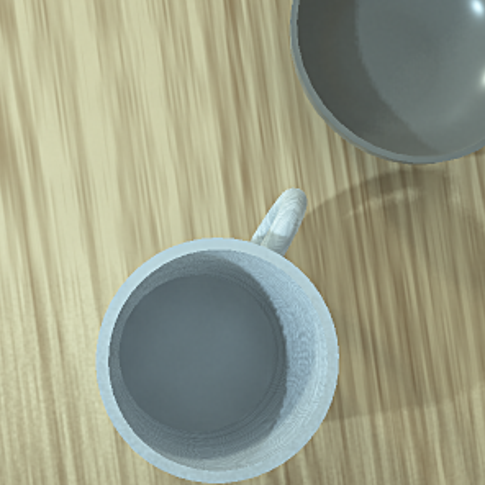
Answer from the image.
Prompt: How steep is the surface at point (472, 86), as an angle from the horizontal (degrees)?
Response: about 37°

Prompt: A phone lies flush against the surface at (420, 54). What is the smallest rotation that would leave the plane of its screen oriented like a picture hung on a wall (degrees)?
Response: about 90°

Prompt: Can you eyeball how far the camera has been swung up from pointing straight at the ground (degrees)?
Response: about 12°

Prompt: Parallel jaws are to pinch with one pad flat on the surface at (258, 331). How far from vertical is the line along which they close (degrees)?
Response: about 0°

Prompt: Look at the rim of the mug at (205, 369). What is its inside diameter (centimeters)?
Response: about 7.8cm

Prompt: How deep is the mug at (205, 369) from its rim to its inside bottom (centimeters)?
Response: about 8.5cm

